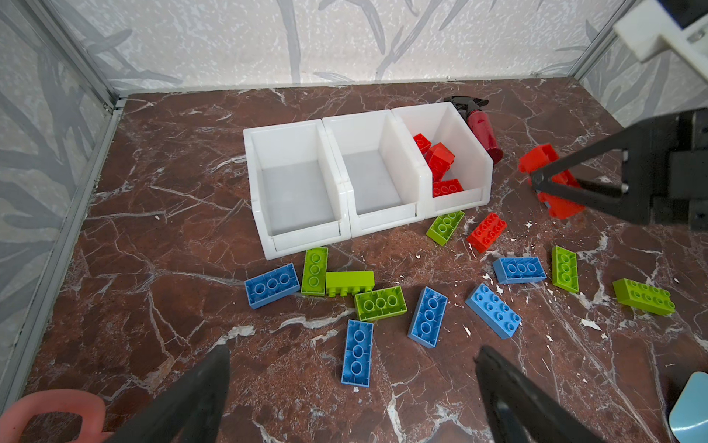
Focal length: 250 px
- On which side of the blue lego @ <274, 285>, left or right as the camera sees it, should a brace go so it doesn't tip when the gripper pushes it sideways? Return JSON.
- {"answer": "left"}
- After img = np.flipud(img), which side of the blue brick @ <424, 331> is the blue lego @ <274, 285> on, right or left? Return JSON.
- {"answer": "left"}
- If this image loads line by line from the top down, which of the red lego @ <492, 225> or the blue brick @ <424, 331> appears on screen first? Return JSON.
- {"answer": "the red lego"}
